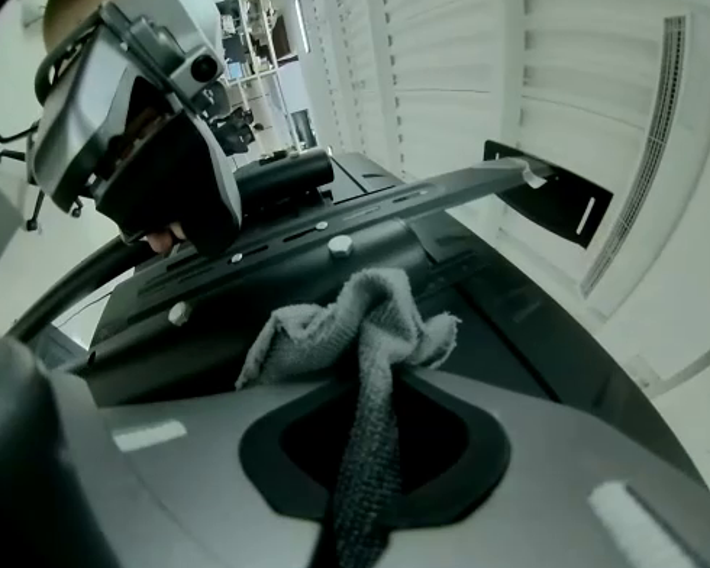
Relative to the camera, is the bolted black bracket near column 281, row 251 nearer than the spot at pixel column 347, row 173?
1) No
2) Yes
2)
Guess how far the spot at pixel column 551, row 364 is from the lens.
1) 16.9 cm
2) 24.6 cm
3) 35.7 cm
1)
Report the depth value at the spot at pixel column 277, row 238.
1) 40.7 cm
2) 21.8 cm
2)
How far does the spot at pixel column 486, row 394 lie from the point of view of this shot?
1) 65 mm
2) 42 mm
1)
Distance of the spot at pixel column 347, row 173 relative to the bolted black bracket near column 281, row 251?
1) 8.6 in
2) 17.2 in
2)
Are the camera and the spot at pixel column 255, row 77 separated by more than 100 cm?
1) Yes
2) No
1)
